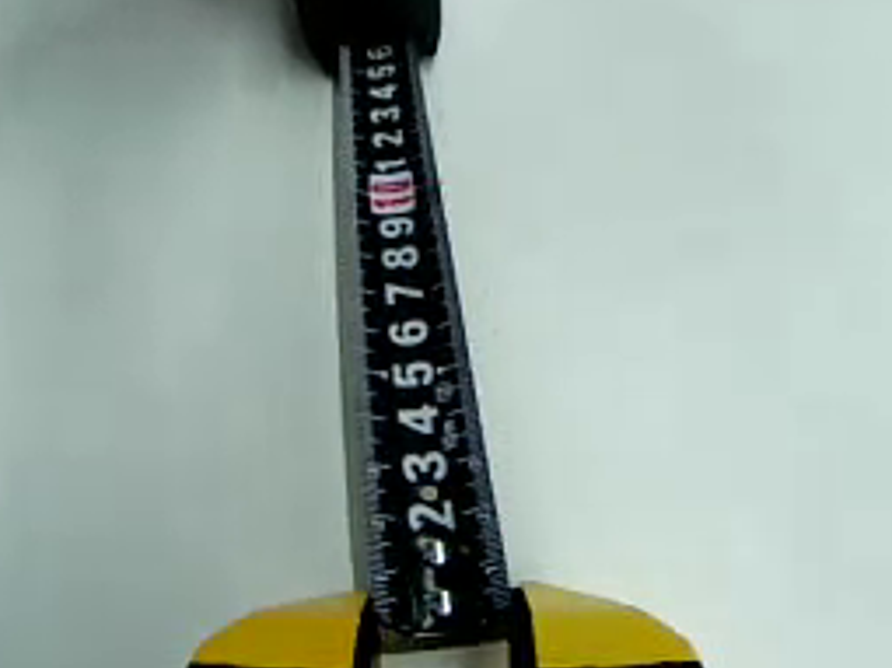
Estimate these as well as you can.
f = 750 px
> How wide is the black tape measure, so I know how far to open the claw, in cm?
2.3
